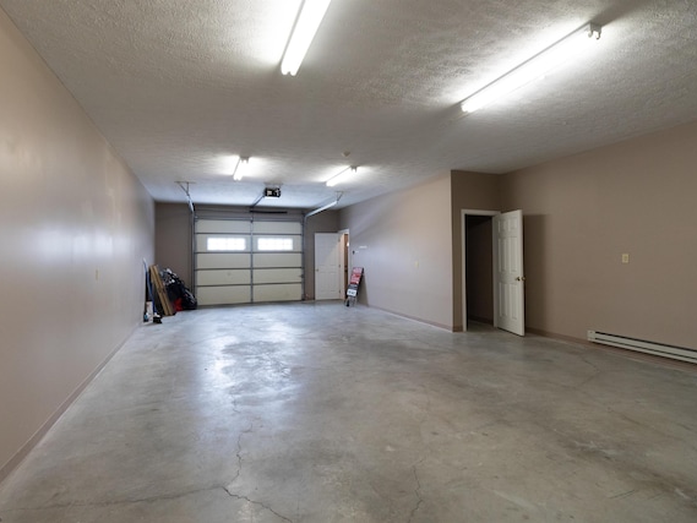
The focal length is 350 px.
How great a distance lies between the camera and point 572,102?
3.37 m

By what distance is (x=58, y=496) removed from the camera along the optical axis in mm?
1833

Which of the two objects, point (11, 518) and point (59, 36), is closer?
point (11, 518)

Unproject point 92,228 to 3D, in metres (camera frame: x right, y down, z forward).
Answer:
(-2.59, -0.33, 3.50)

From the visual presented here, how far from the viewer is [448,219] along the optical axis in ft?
19.6

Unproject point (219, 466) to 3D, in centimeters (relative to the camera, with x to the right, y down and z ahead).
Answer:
(-79, 125, 212)

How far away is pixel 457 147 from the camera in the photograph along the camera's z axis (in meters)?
4.71

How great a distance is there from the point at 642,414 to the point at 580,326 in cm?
240

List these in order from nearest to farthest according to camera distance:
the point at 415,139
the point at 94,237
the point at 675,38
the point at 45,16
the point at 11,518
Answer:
the point at 11,518, the point at 45,16, the point at 675,38, the point at 94,237, the point at 415,139

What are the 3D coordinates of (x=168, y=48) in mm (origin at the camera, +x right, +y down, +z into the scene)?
(-1245, -1471, 2398)

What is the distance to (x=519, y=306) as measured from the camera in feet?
18.4

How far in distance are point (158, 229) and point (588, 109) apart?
9056 mm

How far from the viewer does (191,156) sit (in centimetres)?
485

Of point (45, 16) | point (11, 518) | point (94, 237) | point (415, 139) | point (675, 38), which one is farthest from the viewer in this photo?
point (415, 139)

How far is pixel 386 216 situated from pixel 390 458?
249 inches

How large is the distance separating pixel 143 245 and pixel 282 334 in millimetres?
3434

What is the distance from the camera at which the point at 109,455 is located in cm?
224

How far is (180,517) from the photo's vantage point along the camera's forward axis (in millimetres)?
1690

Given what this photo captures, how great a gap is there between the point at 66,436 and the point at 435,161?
5.19 m

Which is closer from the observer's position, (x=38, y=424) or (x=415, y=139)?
(x=38, y=424)

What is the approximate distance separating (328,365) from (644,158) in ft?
14.8

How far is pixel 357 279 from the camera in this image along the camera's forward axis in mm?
9383

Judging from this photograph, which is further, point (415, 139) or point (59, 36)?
point (415, 139)
